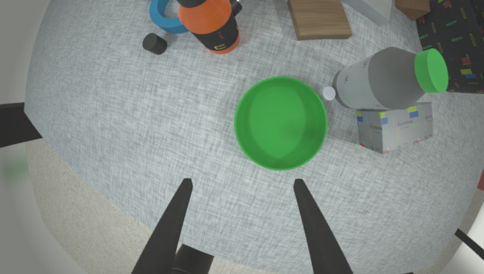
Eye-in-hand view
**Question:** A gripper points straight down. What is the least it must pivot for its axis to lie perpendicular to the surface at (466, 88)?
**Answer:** 88 degrees

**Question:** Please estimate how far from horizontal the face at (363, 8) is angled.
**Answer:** 90 degrees

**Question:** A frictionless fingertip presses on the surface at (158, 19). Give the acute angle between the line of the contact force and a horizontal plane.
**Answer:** 90 degrees

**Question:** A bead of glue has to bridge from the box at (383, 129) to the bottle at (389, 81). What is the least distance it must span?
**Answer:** 0.4cm

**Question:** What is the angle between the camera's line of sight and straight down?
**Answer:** 11 degrees

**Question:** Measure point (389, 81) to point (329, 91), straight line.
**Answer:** 9.0cm

